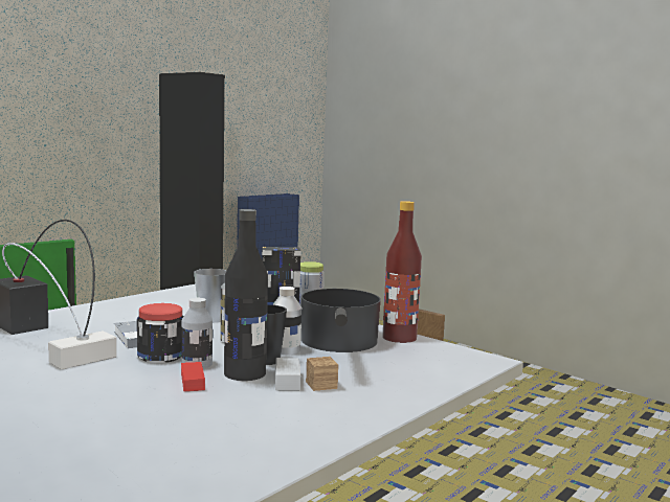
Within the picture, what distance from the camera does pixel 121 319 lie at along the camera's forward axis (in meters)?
1.561

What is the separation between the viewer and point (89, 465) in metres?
0.889

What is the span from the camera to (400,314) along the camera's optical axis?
1.455m

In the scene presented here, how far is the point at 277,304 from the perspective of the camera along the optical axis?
135.2 cm

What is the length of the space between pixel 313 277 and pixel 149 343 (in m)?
0.434

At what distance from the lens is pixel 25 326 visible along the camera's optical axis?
4.705ft

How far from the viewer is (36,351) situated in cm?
131.9

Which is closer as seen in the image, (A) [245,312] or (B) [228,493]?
(B) [228,493]

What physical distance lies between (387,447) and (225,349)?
356 millimetres

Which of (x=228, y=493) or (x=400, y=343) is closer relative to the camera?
(x=228, y=493)

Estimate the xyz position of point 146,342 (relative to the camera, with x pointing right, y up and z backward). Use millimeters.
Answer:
(-354, -172, -1274)

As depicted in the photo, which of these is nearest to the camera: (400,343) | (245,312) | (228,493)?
(228,493)

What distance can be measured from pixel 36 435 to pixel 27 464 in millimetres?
89

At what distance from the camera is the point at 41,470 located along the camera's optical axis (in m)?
0.873

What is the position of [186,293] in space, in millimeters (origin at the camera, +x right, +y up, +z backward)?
(-398, -115, -1829)

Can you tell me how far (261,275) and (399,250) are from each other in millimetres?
367

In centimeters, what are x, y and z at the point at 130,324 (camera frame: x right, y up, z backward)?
(-43.7, -15.8, -145.3)

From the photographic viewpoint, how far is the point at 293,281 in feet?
4.973

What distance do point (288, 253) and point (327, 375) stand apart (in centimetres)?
39.8

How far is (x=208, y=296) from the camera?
5.059 feet

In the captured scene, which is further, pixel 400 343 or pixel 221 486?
pixel 400 343

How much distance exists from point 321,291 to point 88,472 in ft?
2.411

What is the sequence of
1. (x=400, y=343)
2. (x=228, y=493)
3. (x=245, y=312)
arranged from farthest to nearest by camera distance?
1. (x=400, y=343)
2. (x=245, y=312)
3. (x=228, y=493)
